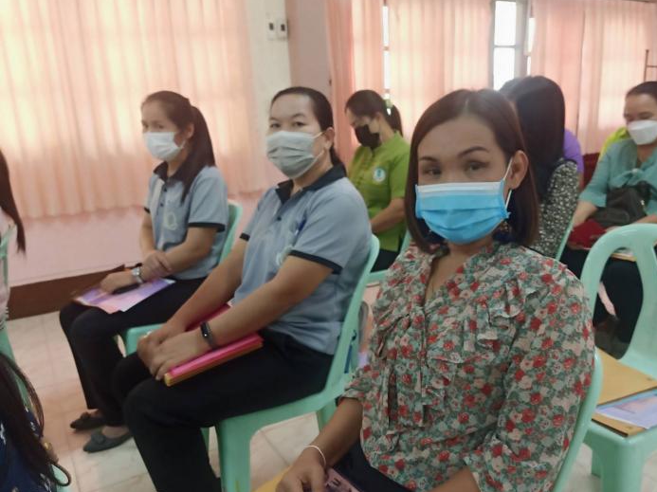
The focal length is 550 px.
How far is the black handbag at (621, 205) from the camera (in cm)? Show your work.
Edges: (594, 212), (649, 198)
Physical size ≈ 26.5 cm
Apparent size = √((649 − 594)² + (212 − 198)²) = 57 px
Depth = focal length × physical size / apparent size = 550 × 26.5 / 57 = 255.7 cm
